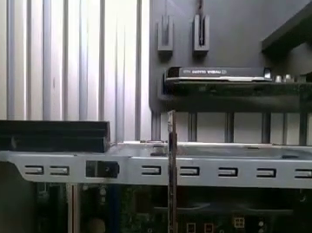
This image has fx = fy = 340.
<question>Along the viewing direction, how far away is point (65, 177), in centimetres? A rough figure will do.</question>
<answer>Maybe 20 centimetres.</answer>
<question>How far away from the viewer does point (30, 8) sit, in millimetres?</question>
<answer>The camera is 373 millimetres from point (30, 8).</answer>
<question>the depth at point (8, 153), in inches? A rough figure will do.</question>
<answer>Approximately 8 inches.</answer>
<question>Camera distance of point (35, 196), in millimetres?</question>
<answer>Roughly 355 millimetres.</answer>
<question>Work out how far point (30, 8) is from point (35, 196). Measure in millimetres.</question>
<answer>~201 millimetres</answer>
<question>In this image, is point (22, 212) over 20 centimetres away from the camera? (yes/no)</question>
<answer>yes</answer>
